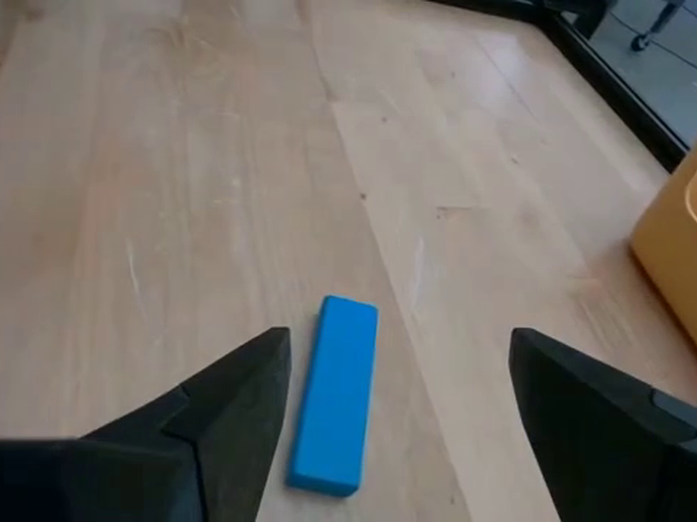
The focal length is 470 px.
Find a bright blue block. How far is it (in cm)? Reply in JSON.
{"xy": [325, 466], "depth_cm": 16.1}
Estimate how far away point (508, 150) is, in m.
0.354
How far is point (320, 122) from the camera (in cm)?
30.7
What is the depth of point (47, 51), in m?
0.273
